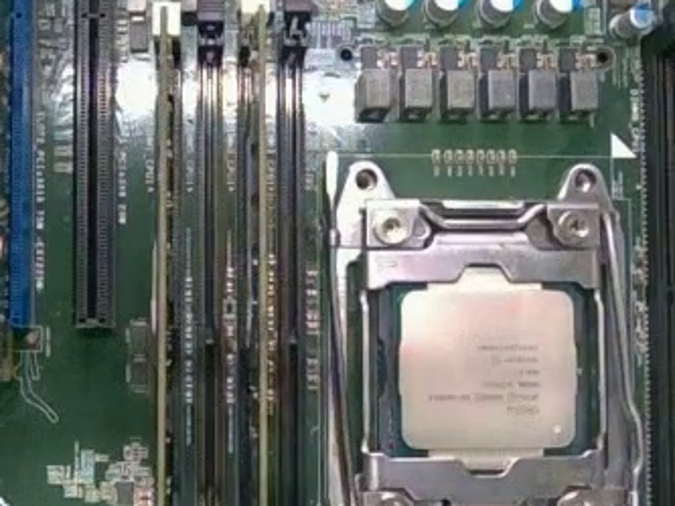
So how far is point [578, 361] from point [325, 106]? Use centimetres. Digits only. 9.0
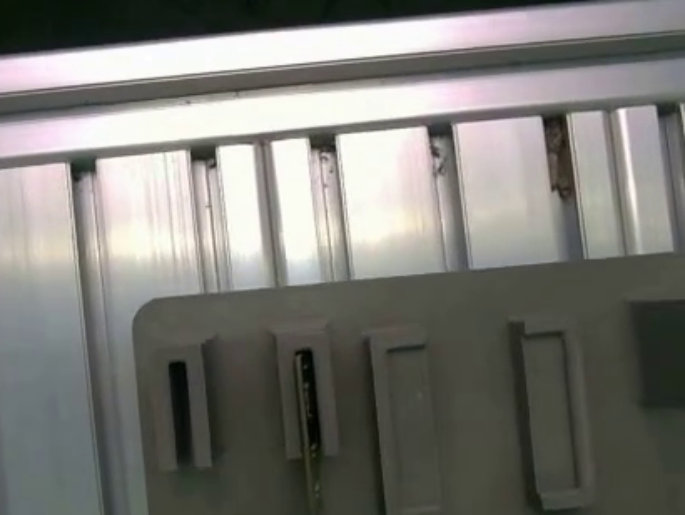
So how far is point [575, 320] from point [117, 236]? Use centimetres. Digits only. 14.8
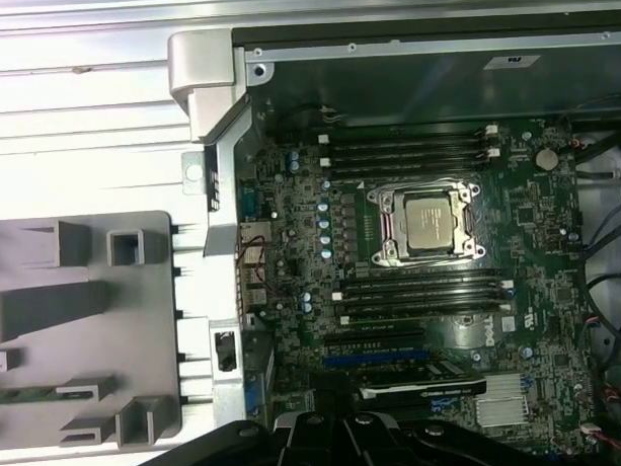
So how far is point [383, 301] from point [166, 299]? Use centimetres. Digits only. 19.6
